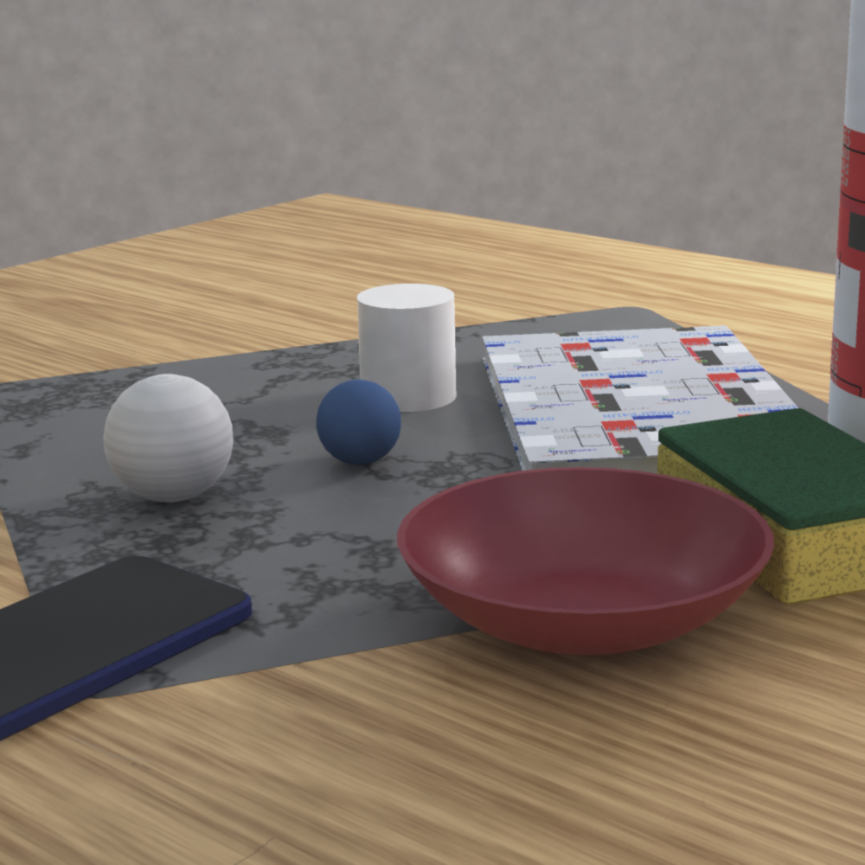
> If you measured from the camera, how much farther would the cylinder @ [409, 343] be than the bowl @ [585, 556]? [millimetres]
183 millimetres.
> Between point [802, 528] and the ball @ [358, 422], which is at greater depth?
The ball @ [358, 422].
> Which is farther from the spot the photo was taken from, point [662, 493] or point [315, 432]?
Point [315, 432].
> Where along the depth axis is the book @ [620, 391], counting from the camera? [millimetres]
856 millimetres.
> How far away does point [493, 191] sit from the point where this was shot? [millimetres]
3826 millimetres.
